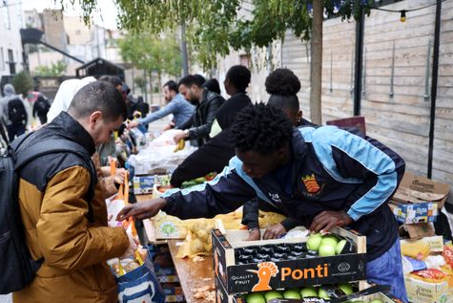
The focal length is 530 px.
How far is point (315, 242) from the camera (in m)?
2.582
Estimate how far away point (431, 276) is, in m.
4.461
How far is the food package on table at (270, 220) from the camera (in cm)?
382.2
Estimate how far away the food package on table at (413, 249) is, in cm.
484.0
